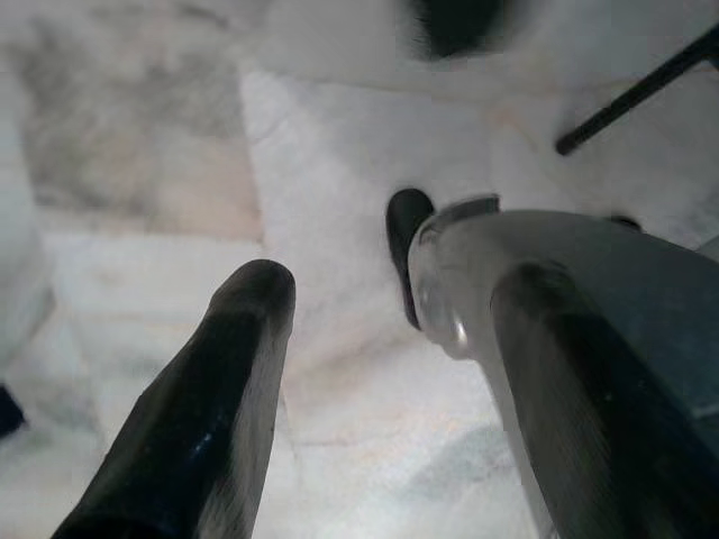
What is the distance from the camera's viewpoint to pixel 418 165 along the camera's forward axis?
1.802 feet

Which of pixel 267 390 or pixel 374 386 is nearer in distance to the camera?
pixel 267 390

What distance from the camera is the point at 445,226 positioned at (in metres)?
0.307

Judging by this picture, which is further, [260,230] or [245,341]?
[260,230]

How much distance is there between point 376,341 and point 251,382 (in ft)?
1.727

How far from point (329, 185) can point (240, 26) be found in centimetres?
21.3

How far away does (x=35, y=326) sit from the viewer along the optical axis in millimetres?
580

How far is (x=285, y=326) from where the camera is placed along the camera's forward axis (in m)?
0.098

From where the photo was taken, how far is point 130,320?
0.575m

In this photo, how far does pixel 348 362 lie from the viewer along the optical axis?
1.930 feet

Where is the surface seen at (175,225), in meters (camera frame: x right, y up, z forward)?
(-0.230, 0.055, 0.556)

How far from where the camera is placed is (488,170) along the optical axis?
0.549m

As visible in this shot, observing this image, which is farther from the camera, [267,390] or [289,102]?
[289,102]

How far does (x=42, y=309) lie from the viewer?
57.6cm

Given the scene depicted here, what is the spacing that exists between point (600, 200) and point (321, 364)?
0.408 metres

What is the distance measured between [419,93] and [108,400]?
0.560m

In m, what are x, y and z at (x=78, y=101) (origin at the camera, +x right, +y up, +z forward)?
(-0.343, 0.203, 0.540)

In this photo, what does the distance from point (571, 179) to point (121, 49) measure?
565 mm

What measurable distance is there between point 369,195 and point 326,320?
0.549 feet

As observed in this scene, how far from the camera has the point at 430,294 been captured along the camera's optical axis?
0.310 metres

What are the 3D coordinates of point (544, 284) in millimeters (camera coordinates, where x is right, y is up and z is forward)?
(35, -3, 85)
